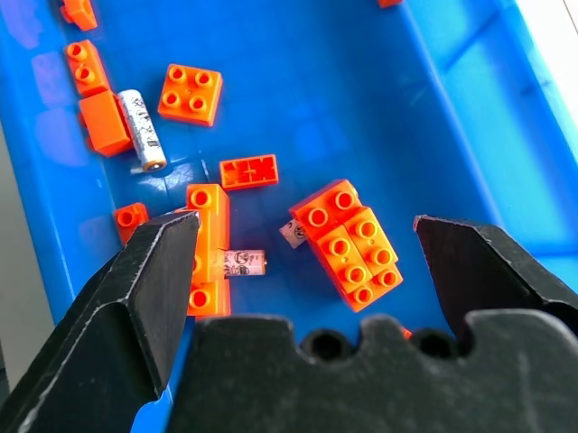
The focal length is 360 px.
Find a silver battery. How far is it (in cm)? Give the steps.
Location: (145, 139)
Edges: (127, 90), (156, 170)
Span in the image = √((156 - 127)² + (170 - 90)²) = 85 px
Actual span ≈ 4.5 cm
Depth = focal length · actual span / span in the image = 360 · 4.5 / 85 = 19.1 cm
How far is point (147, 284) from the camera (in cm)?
6.5
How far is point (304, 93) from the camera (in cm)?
20.9
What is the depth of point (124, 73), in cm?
20.6
